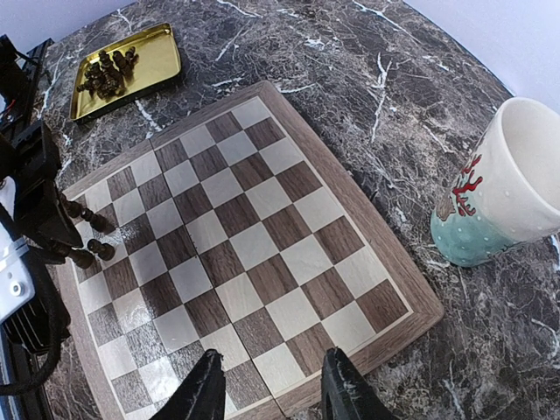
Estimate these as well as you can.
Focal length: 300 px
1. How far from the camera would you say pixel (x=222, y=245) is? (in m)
The camera is 0.237m from pixel (x=222, y=245).
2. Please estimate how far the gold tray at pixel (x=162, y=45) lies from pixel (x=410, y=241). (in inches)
Just about 17.8in.
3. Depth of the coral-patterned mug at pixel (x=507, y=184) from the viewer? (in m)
Estimated at 0.135m.
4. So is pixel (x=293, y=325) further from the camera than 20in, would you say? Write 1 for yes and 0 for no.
0
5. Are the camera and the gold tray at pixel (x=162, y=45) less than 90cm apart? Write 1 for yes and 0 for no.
1
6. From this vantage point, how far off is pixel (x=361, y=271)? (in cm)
The depth is 21.7cm.
